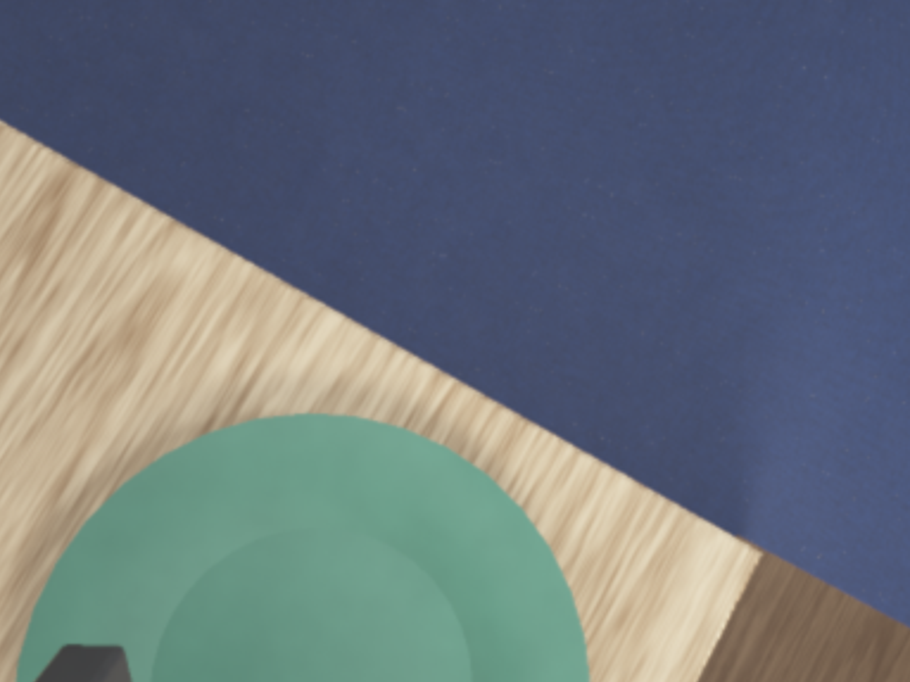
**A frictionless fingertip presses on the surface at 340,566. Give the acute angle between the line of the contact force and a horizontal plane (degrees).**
90

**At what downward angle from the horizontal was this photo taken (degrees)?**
85

